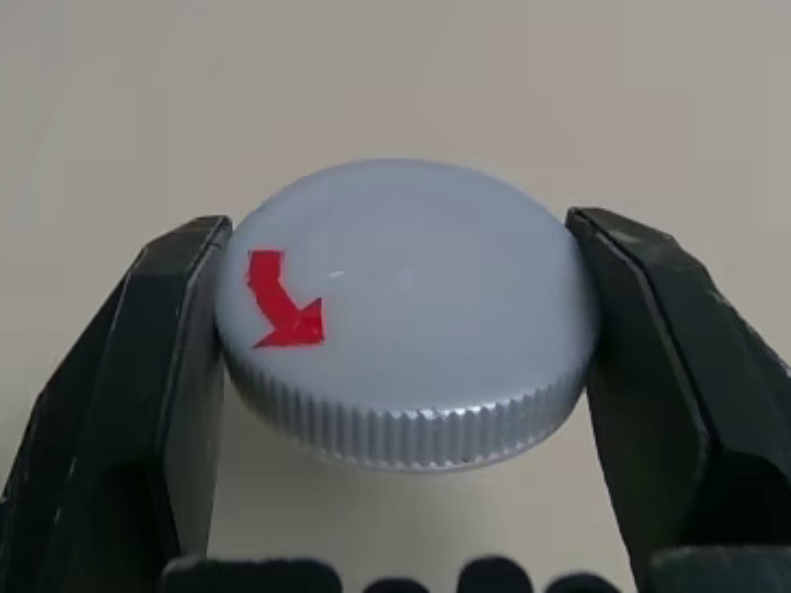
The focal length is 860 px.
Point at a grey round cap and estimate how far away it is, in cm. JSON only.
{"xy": [405, 309], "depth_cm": 10.5}
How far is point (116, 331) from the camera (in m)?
0.093
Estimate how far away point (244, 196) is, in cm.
22.1
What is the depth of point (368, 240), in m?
0.114
